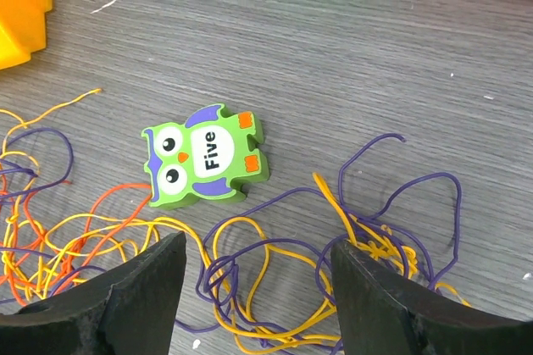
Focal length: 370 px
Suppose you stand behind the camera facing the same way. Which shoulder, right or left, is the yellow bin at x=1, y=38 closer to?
left
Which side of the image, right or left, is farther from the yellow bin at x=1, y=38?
right
